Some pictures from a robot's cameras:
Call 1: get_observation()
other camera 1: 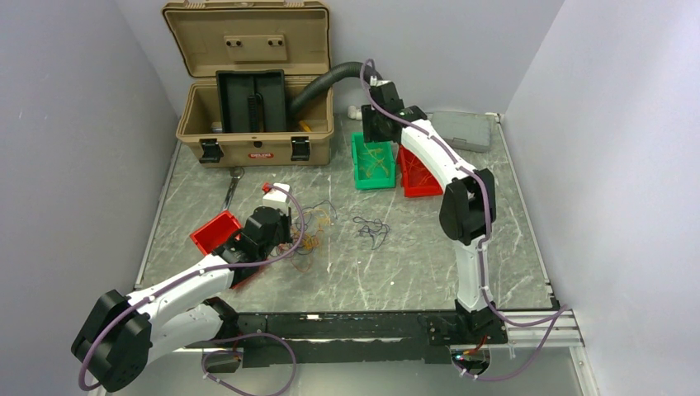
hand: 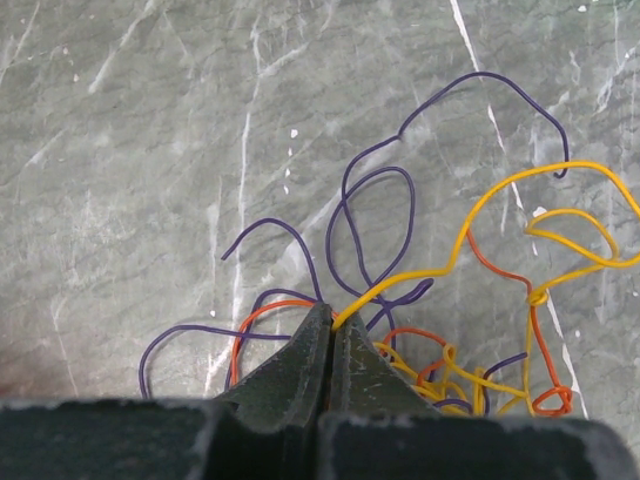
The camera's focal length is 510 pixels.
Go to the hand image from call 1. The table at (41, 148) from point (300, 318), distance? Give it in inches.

5.9

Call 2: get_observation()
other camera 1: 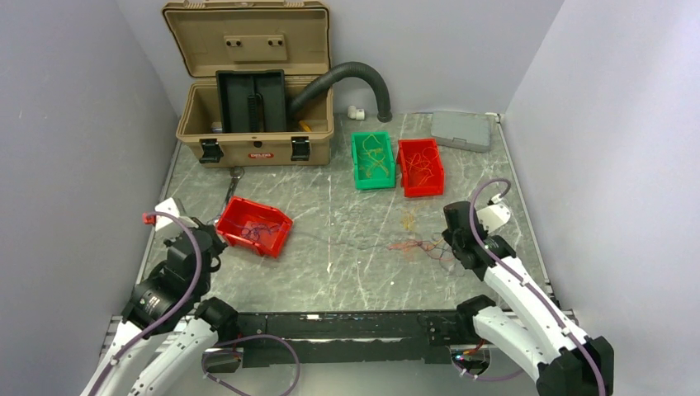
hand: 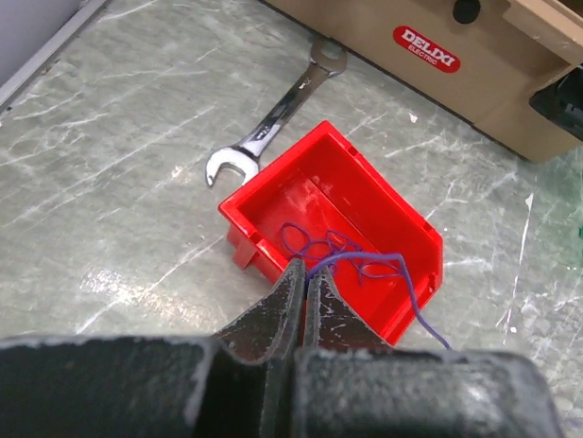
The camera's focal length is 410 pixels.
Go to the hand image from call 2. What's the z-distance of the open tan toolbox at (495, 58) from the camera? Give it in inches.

15.1

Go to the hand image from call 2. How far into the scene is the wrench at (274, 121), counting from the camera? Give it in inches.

16.3

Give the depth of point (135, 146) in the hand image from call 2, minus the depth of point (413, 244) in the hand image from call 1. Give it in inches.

5.2

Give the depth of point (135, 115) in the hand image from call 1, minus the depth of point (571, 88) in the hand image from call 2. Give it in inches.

-3.6

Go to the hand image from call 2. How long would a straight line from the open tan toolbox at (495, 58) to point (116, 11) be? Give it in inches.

14.7

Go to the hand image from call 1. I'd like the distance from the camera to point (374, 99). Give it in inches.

10.2

